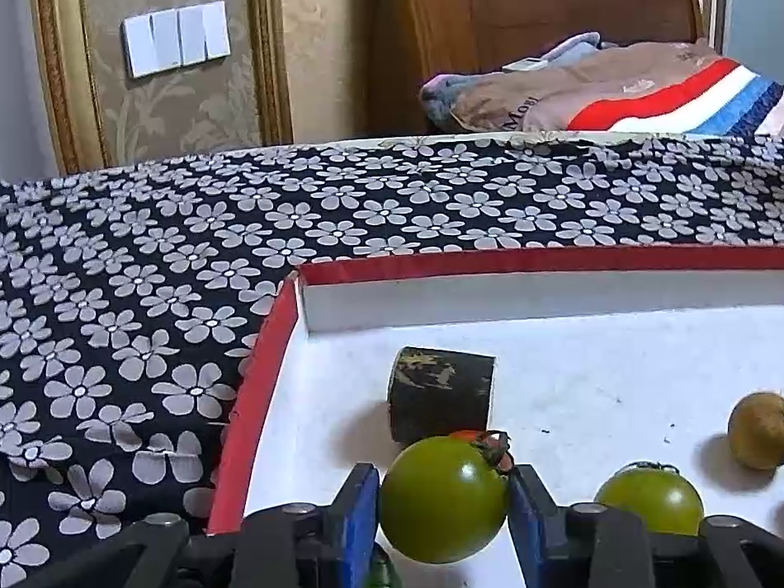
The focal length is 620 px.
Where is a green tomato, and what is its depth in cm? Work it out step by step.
Pixel: (441, 495)
Opposite edges: (442, 436), (442, 562)
Size in pixels = 562 - 436 = 126 px
Actual size: about 3.1 cm
Distance = focal length * actual size / size in pixels = 620 * 3.1 / 126 = 15.3 cm
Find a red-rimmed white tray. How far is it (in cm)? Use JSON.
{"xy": [625, 353], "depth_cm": 26.6}
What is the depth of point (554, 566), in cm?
10.0
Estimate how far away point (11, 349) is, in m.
0.280
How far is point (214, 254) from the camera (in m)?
0.361
